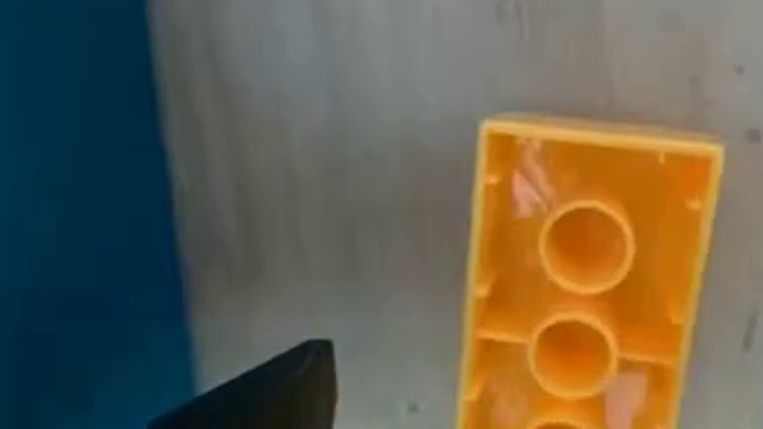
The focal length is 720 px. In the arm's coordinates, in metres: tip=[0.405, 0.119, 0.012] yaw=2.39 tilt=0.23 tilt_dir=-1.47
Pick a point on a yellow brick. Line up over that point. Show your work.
Yellow brick: pixel (579, 372)
Where the gripper would land: (557, 359)
Offset right in the picture ≈ 0.004 m
Offset up in the picture ≈ 0.001 m
Picture right, in the arm's axes = (cos(yaw), sin(yaw)) = (cos(2.39), sin(2.39)) = (-0.731, 0.683)
Picture up, in the arm's axes = (-sin(yaw), cos(yaw)) = (-0.683, -0.731)
Move = offset right * picture right + offset up * picture up = 0.004 * (-0.731, 0.683) + 0.001 * (-0.683, -0.731) = (-0.004, 0.002) m
Target = tip + move = (0.405, 0.119) + (-0.004, 0.002) = (0.401, 0.121) m
Distance to move = sqrt((-0.004)^2 + 0.002^2) = 0.004 m
Lined up before the move (within 0.02 m)? 0.004 < 0.02, so yes
